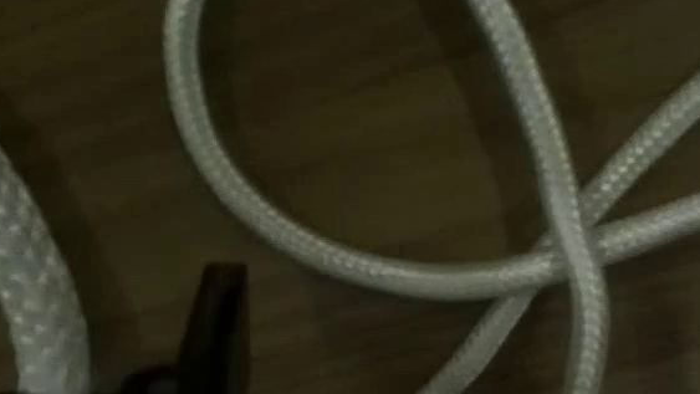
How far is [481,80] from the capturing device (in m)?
0.170

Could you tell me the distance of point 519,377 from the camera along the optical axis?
19.4 cm

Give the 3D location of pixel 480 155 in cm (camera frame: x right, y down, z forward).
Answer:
(2.5, -0.8, 17.5)

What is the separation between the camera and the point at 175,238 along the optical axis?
18.0cm

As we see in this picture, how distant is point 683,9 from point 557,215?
0.044 m

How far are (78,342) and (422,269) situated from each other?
6.8 centimetres

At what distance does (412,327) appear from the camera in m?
0.188

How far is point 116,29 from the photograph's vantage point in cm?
16.4

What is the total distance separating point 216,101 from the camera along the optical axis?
0.169 meters

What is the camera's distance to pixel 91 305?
184 millimetres

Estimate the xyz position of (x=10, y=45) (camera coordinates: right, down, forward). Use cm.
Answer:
(-6.2, -2.8, 16.4)

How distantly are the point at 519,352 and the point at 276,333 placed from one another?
5.1 cm

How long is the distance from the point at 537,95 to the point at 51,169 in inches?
3.64

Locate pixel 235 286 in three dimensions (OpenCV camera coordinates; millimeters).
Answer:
(-18, 14, 146)

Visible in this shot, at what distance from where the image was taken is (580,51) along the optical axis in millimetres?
169

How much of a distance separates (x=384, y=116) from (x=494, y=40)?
2.5cm

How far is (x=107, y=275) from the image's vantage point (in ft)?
0.597
